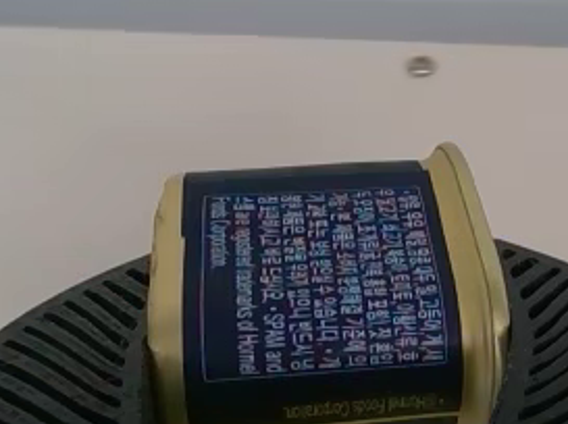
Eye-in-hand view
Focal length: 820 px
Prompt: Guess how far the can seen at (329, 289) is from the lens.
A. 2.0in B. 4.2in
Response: B

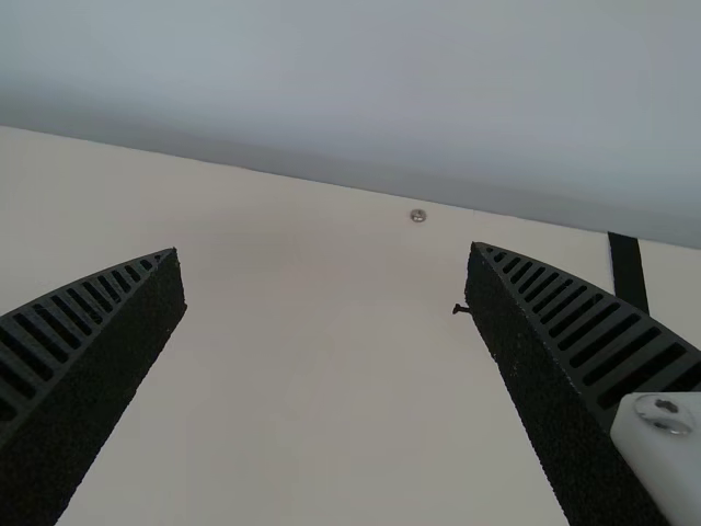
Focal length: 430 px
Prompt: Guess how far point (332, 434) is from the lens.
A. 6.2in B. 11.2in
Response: B

